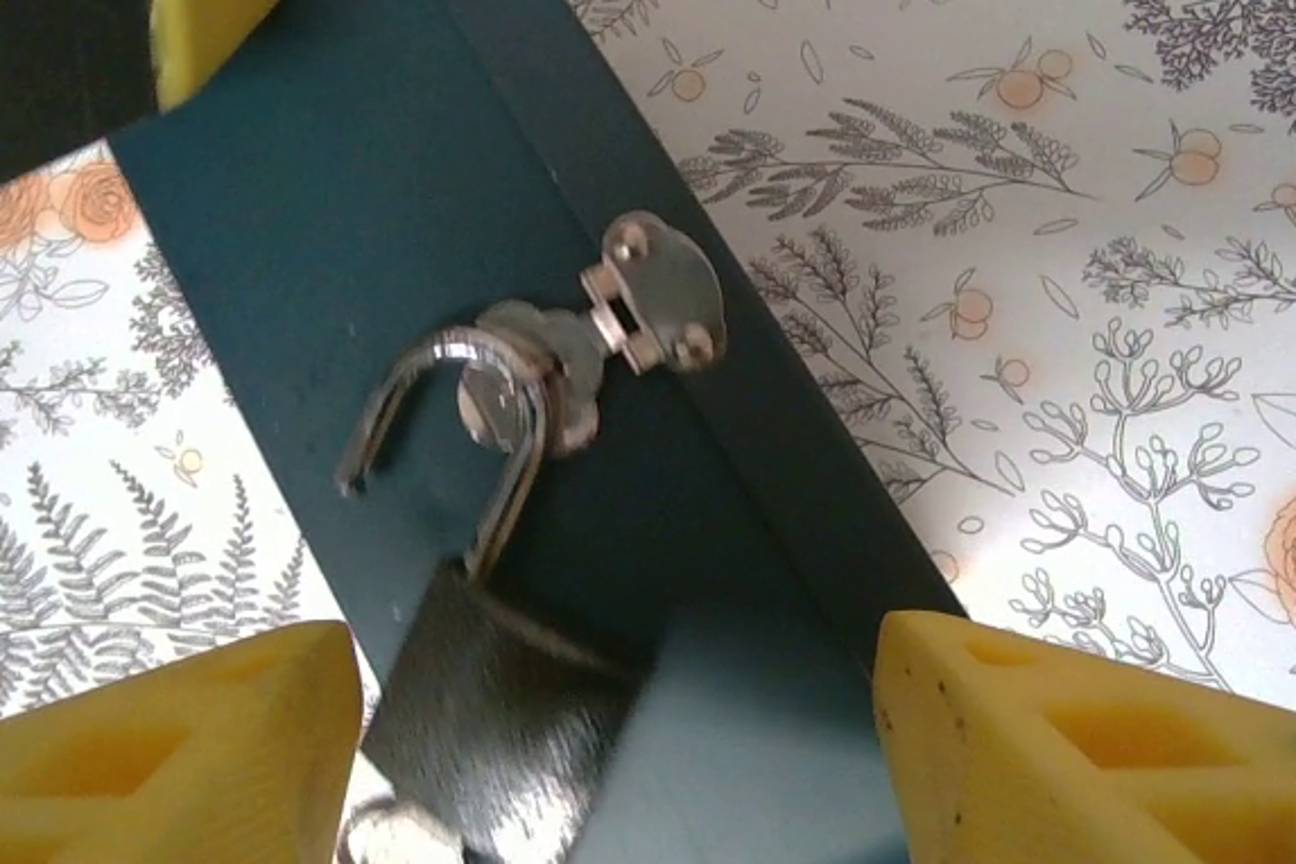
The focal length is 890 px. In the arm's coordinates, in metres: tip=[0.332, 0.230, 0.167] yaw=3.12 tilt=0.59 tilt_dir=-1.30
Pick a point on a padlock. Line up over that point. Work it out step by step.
Padlock: at (496, 695)
Spot straight below the gripper: (651, 610)
Offset right in the picture ~ -0.020 m
Offset up in the picture ~ -0.010 m
Picture right, in the arm's axes = (cos(yaw), sin(yaw)) = (cos(3.12), sin(3.12)) = (-1.000, 0.022)
Picture up, in the arm's axes = (-sin(yaw), cos(yaw)) = (-0.022, -1.000)
Move = offset right * picture right + offset up * picture up = -0.020 * (-1.000, 0.022) + (-0.010) * (-0.022, -1.000) = (0.020, 0.010) m
New position = tip + move = (0.332, 0.230) + (0.020, 0.010) = (0.352, 0.240) m
Length of the move = sqrt(0.020**2 + 0.010**2) = 0.022 m
Lined up already (within 0.02 m)? 0.022 >= 0.02, so no
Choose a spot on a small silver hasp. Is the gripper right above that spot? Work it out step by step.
Small silver hasp: at (654, 295)
Spot straight below the gripper: (651, 610)
Offset right in the picture ~ 0.002 m
Offset up in the picture ~ 0.041 m
Picture right, in the arm's axes = (cos(yaw), sin(yaw)) = (cos(3.12), sin(3.12)) = (-1.000, 0.022)
Picture up, in the arm's axes = (-sin(yaw), cos(yaw)) = (-0.022, -1.000)
Move = offset right * picture right + offset up * picture up = 0.002 * (-1.000, 0.022) + 0.041 * (-0.022, -1.000) = (-0.003, -0.041) m
New position = tip + move = (0.332, 0.230) + (-0.003, -0.041) = (0.329, 0.189) m
Length of the move = sqrt((-0.003)**2 + (-0.041)**2) = 0.041 m
Lined up (within 0.02 m)? 0.041 >= 0.02, so no
